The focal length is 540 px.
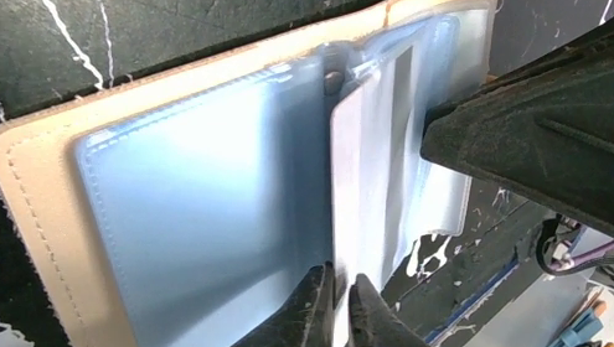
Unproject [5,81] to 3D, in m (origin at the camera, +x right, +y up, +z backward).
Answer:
(-0.049, 0.015, -0.093)

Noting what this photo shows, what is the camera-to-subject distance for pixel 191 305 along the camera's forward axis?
0.144 m

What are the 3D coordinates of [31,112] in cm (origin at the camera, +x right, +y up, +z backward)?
(-4.8, 1.1, -9.8)

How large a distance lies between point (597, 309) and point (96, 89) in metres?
0.887

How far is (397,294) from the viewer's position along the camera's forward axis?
0.840ft

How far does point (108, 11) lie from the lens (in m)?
0.099

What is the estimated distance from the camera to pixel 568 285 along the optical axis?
2.074ft

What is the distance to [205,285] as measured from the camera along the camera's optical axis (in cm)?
14.5

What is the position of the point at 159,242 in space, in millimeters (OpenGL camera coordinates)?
(-34, -16, -127)

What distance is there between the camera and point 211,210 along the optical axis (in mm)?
134

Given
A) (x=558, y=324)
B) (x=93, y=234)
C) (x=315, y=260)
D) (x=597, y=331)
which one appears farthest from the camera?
(x=597, y=331)

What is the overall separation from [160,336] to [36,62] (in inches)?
3.05

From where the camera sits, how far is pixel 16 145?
0.097m

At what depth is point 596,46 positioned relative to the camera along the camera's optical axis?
0.154 meters

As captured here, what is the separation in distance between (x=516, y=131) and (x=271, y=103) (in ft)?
0.252

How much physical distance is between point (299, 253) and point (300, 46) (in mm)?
65

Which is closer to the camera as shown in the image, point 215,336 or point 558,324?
point 215,336

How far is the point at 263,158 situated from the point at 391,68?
0.149 ft

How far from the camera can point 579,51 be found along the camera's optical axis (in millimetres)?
157

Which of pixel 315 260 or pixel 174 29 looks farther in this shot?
pixel 315 260

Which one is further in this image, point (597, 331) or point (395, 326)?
point (597, 331)

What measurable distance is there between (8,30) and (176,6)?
30mm

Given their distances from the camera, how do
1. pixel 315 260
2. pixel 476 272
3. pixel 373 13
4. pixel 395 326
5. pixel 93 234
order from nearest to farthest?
pixel 395 326, pixel 93 234, pixel 373 13, pixel 315 260, pixel 476 272
